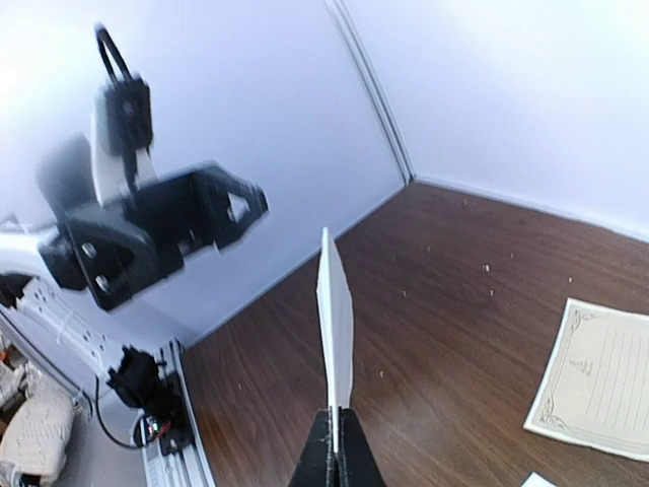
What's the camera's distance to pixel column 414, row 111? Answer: 28.8 inches
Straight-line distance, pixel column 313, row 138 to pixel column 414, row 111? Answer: 9.4 inches
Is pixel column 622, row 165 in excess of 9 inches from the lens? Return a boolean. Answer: True
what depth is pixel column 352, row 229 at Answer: 30.9 inches
